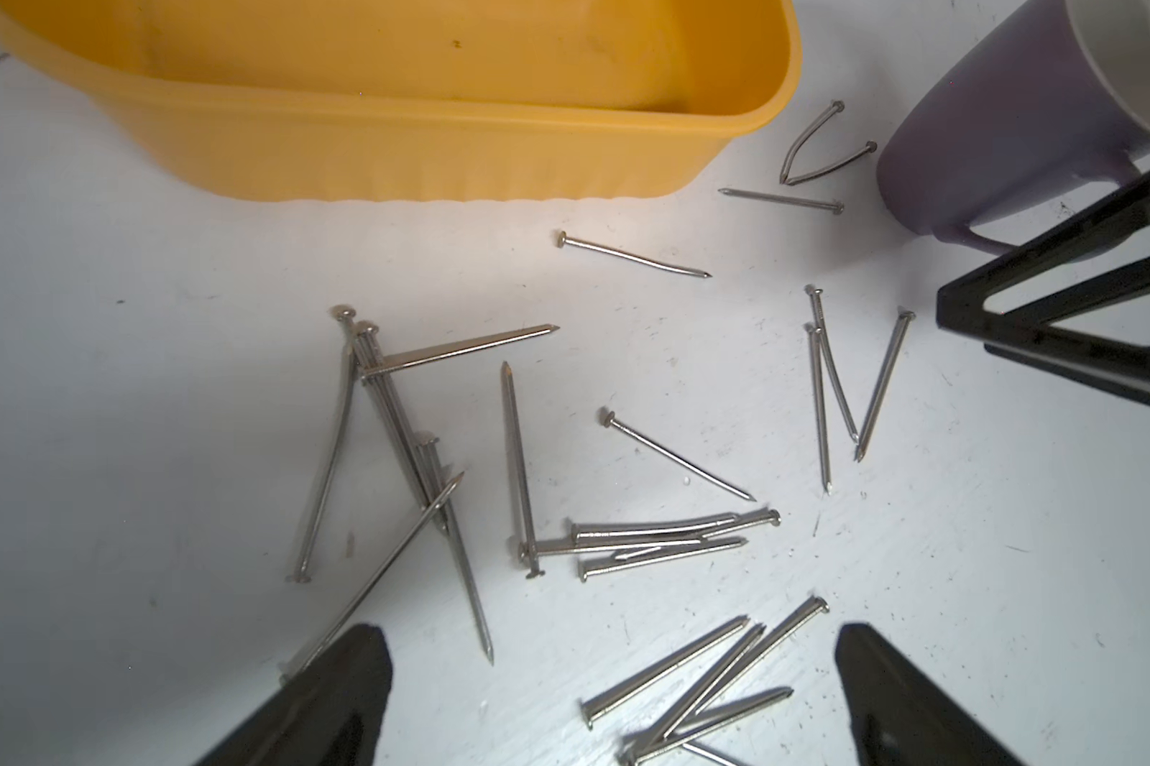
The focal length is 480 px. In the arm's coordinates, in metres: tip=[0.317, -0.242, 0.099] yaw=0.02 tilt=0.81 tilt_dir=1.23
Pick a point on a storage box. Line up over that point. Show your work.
Storage box: at (420, 144)
Going straight down, the gripper lands at: (534, 589)
Offset right in the image ≈ -0.049 m
Offset up in the image ≈ 0.126 m
Image right, in the arm's axes = (cos(yaw), sin(yaw)) = (cos(0.02), sin(0.02)) = (1.000, 0.020)
Image up, in the arm's axes = (-sin(yaw), cos(yaw)) = (-0.020, 1.000)
Move = offset right × image right + offset up × image up = -0.049 × (1.000, 0.020) + 0.126 × (-0.020, 1.000) = (-0.052, 0.125) m
Goal = tip + move = (0.317, -0.242) + (-0.052, 0.125) = (0.265, -0.117) m
Length of the move = √((-0.052)² + 0.125²) = 0.135 m
Lined up already (within 0.02 m)? 0.135 ≥ 0.02, so no
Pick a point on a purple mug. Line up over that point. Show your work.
Purple mug: at (995, 129)
Going straight down, the gripper lands at: (534, 589)
Offset right in the image ≈ 0.189 m
Offset up in the image ≈ 0.180 m
Image right, in the arm's axes = (cos(yaw), sin(yaw)) = (cos(0.02), sin(0.02)) = (1.000, 0.020)
Image up, in the arm's axes = (-sin(yaw), cos(yaw)) = (-0.020, 1.000)
Move = offset right × image right + offset up × image up = 0.189 × (1.000, 0.020) + 0.180 × (-0.020, 1.000) = (0.185, 0.184) m
Goal = tip + move = (0.317, -0.242) + (0.185, 0.184) = (0.502, -0.058) m
Length of the move = √(0.185² + 0.184²) = 0.261 m
Lined up already (within 0.02 m)? 0.261 ≥ 0.02, so no
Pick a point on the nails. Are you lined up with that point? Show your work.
Nails: at (651, 546)
Going straight down, the gripper lands at: (534, 589)
Offset right in the image ≈ 0.044 m
Offset up in the image ≈ 0.013 m
Image right, in the arm's axes = (cos(yaw), sin(yaw)) = (cos(0.02), sin(0.02)) = (1.000, 0.020)
Image up, in the arm's axes = (-sin(yaw), cos(yaw)) = (-0.020, 1.000)
Move = offset right × image right + offset up × image up = 0.044 × (1.000, 0.020) + 0.013 × (-0.020, 1.000) = (0.044, 0.014) m
Goal = tip + move = (0.317, -0.242) + (0.044, 0.014) = (0.361, -0.228) m
Length of the move = √(0.044² + 0.014²) = 0.046 m
Lined up (within 0.02 m)? 0.046 ≥ 0.02, so no
